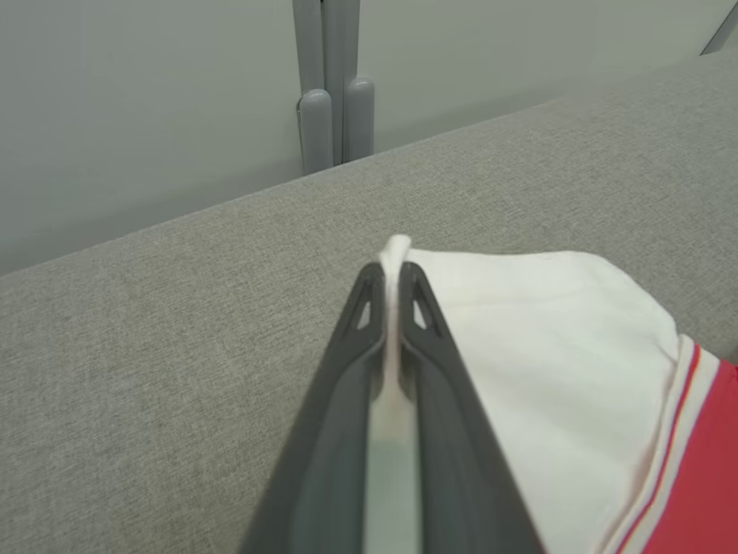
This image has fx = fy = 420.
what depth is the surface at (x=700, y=389) at
Answer: 6.8 in
Can you tell how far the grey wall at (x=48, y=89) is from the camera?
Answer: 13.9 in
At what distance from the camera does the surface at (x=537, y=10) appear?
Answer: 21.0 in
